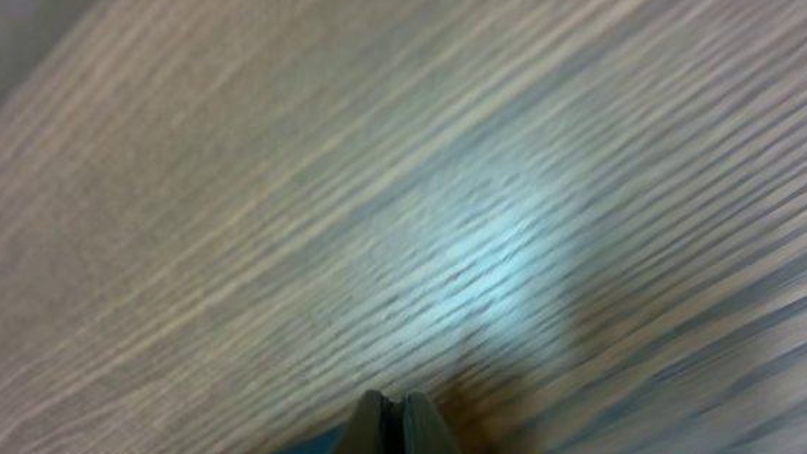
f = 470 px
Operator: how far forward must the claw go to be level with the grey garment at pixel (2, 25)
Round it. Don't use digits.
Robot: seventeen centimetres
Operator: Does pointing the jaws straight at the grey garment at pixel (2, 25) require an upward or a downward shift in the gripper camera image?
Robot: up
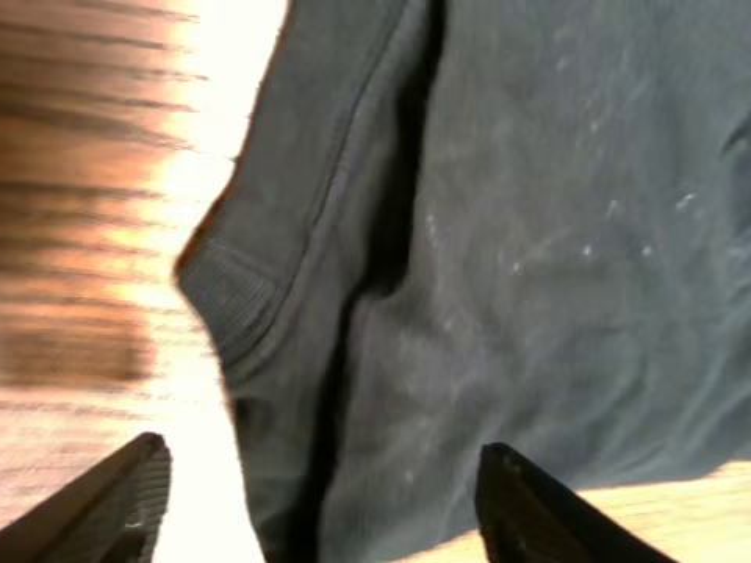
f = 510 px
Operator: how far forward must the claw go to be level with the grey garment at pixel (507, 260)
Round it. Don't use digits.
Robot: six centimetres
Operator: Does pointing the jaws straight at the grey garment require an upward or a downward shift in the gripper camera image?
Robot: up
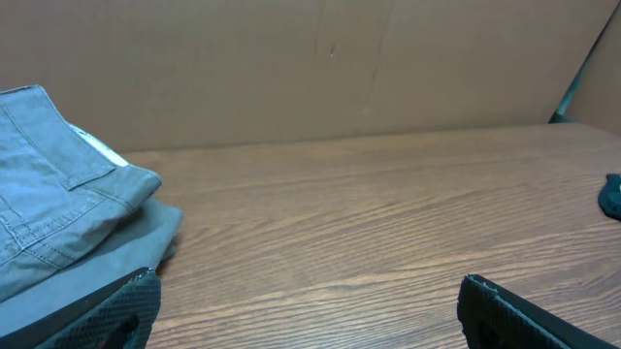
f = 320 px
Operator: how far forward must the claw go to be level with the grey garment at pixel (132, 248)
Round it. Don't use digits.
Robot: sixteen centimetres
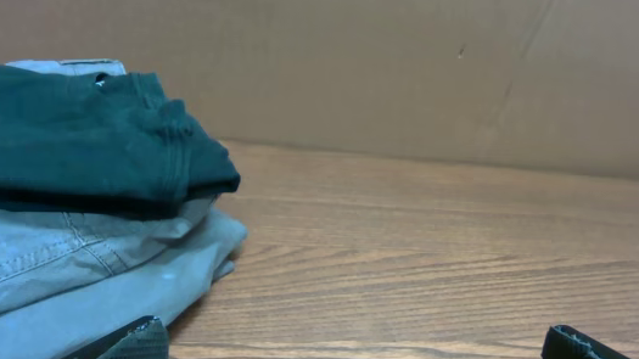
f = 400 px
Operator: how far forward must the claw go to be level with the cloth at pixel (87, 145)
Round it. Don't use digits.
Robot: sixteen centimetres
